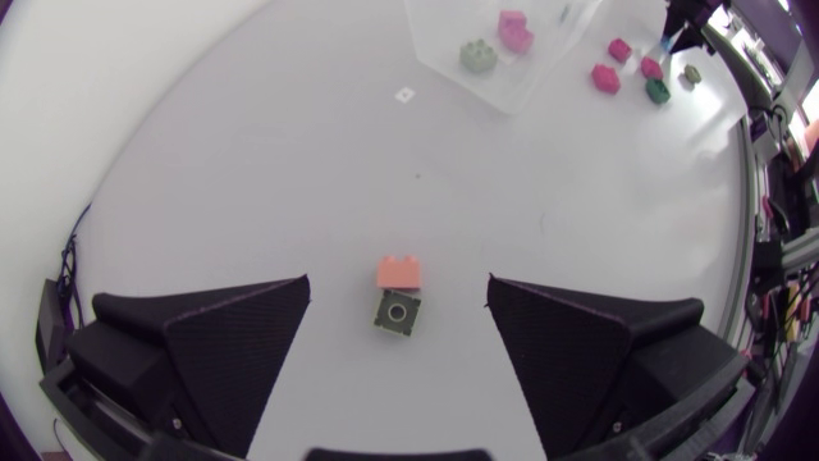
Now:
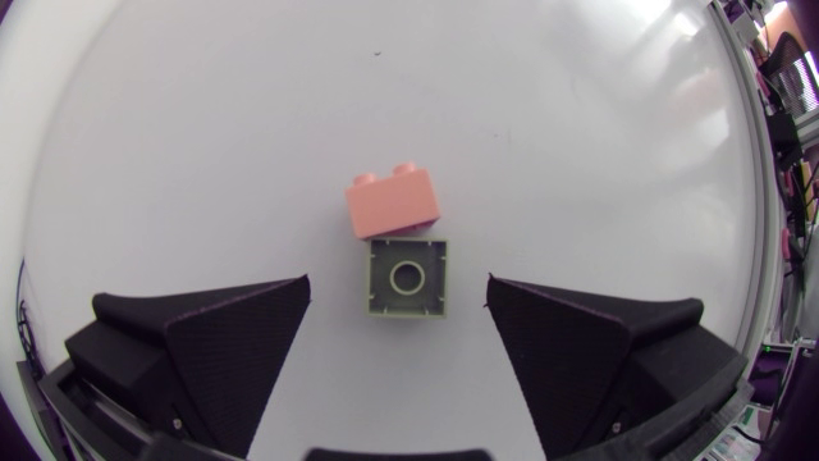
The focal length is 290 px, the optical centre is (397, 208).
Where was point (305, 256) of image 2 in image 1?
[346, 287]
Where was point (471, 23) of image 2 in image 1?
[486, 163]
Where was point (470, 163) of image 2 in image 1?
[453, 260]
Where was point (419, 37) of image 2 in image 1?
[447, 169]
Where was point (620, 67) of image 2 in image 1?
[594, 204]
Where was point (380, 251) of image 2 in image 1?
[387, 296]
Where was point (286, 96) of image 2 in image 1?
[357, 189]
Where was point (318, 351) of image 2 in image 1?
[337, 341]
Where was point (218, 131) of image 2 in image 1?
[309, 195]
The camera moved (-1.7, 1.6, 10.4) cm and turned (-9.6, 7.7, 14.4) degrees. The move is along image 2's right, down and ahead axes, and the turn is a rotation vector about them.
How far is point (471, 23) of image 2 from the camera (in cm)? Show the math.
Match in image 1: (486, 163)
Lens distortion: too large to triangulate
Estimated depth ≈ 15.2 cm
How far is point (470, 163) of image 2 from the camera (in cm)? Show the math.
Match in image 1: (453, 260)
Lens distortion: small
With the camera's turn undone = (453, 260) rotated by (9.6, -7.7, -14.4) degrees = (418, 201)
Shift in x = 418 − 470 = -52 px
Pixels from centre = 418 − 397 = 21 px
Depth = (focal length × move right − pixels from centre × move ahead) / shift = (290 × (-1.7) − 21 × 10.4) / (-52) = (-493 − 218.4) / (-52) = -711.4 / (-52) = 13.7 cm
